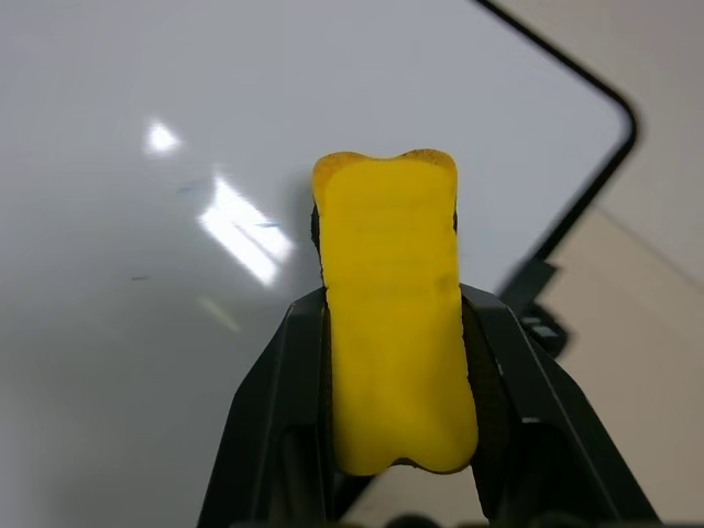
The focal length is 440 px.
From the camera, how far is the surface at (244, 134), in inches? Number only.

4.6

What distance is the eraser near (395, 331) from the camera at, in inches? Number only.

3.2

I'm trying to figure out if the surface at (353, 300) or the surface at (506, 44) is closer to the camera. Which?

surface at (353, 300)

Find the depth of the surface at (532, 344). Give it in inches. Number only.

2.9

